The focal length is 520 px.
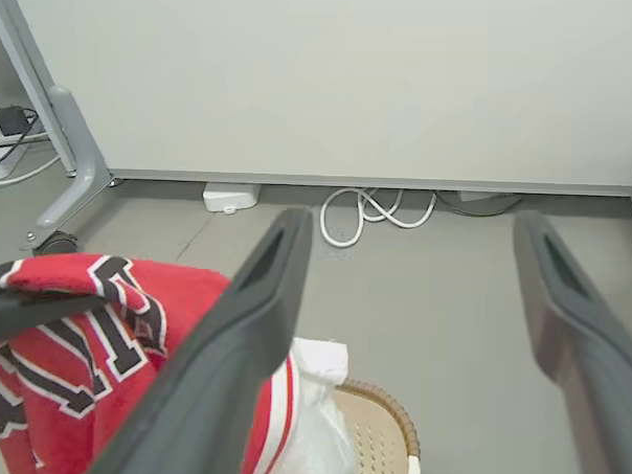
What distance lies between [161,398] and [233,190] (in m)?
0.907

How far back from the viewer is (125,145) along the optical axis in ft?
3.165

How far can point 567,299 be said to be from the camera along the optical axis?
2.96 inches

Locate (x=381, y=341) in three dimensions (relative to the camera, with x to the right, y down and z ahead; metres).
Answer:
(0.087, 0.139, 0.687)

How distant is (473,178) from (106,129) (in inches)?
25.11

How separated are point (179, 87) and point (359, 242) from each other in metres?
0.376

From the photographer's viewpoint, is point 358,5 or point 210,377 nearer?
point 210,377

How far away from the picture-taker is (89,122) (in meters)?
0.954

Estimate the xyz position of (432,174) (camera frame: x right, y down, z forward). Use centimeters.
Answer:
(18.6, -10.1, 80.4)

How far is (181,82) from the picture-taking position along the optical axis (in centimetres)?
83.5

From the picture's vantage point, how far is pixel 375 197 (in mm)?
923

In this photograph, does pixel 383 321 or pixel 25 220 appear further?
pixel 25 220

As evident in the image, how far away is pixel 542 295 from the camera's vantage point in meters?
0.079

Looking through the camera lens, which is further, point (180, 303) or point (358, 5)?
point (358, 5)

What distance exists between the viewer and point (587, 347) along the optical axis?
6.9 centimetres

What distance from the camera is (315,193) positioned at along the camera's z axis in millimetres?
966

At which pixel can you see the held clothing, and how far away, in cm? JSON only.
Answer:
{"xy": [86, 347], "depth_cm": 20.4}

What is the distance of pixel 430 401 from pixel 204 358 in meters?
0.578

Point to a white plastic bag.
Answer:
[315,452]
